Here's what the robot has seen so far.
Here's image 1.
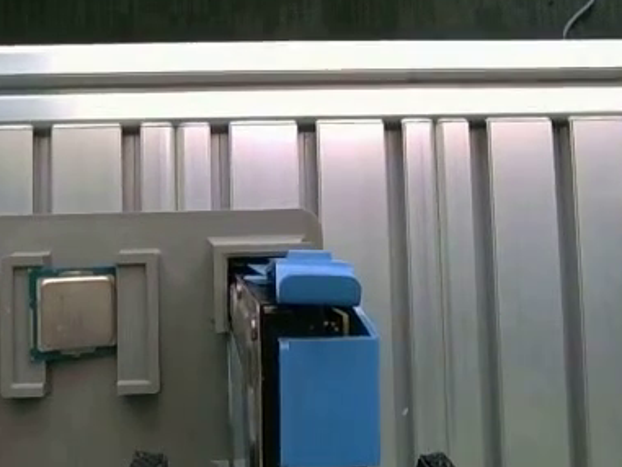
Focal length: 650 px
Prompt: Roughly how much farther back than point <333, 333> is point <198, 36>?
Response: 0.937 m.

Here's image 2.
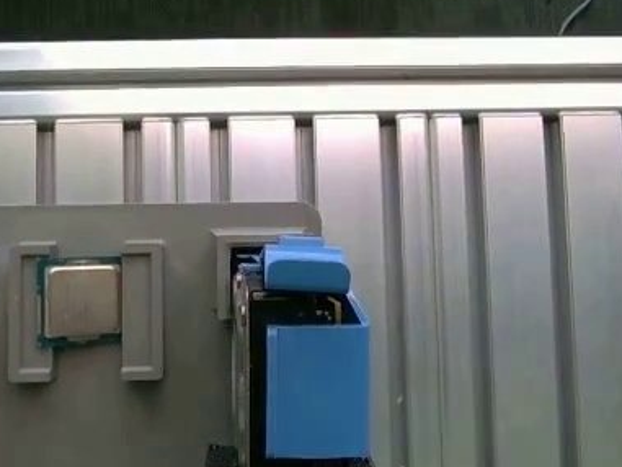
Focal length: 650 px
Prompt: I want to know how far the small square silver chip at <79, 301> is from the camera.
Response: 0.266 m.

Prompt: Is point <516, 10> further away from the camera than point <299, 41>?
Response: Yes.

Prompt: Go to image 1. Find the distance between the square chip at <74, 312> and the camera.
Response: 0.260 m.

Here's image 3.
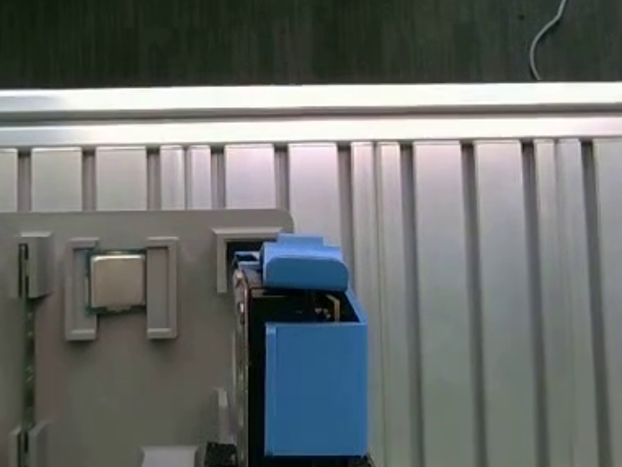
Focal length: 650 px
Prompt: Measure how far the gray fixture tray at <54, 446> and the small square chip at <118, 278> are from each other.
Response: 0.106 m.

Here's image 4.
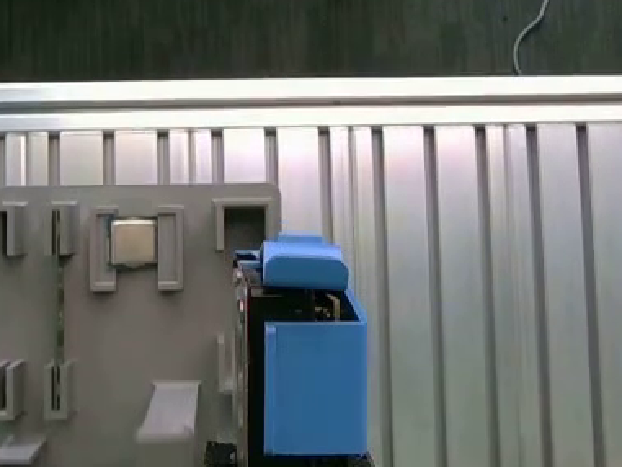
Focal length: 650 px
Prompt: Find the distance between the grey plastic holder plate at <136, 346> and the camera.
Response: 0.451 m.

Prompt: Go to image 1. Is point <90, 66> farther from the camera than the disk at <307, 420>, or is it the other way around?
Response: Point <90, 66>.

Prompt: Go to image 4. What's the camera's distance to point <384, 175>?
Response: 0.486 m.

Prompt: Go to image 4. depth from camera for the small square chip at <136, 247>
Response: 0.441 m.

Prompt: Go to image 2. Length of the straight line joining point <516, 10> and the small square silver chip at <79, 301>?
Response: 1.118 m.

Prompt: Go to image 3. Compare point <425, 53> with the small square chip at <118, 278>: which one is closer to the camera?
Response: The small square chip at <118, 278>.

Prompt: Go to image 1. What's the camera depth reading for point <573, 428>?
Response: 0.311 m.

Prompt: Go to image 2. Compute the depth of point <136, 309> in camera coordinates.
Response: 0.273 m.

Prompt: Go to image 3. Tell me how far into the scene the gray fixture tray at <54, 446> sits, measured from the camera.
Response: 0.372 m.

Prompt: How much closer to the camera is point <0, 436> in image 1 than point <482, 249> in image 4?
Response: 0.232 m.

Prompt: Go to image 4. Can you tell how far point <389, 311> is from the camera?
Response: 0.485 m.

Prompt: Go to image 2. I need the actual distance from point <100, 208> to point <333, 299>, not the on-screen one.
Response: 0.174 m.

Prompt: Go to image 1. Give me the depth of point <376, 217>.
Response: 0.296 m.

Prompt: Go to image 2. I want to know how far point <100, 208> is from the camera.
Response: 0.277 m.

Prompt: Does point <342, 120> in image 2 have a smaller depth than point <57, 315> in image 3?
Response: Yes.

